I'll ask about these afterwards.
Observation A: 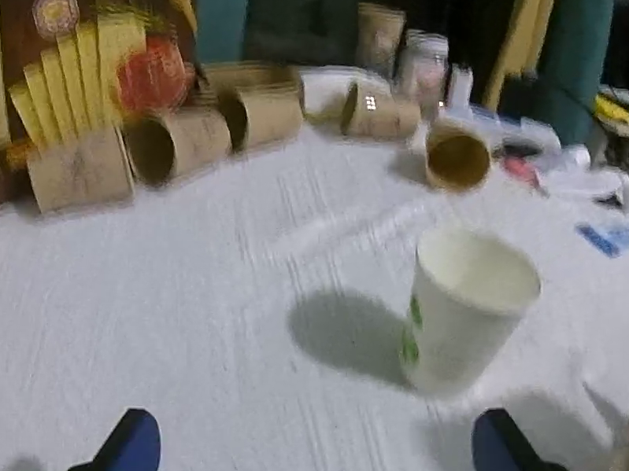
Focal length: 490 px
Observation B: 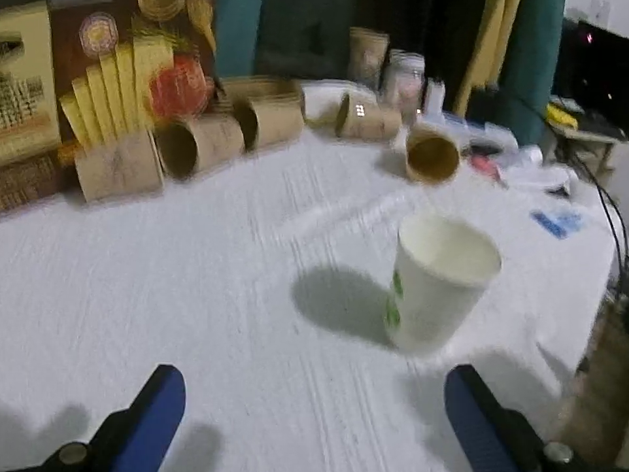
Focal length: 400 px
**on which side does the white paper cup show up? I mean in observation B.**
right

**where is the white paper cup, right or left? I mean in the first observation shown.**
right

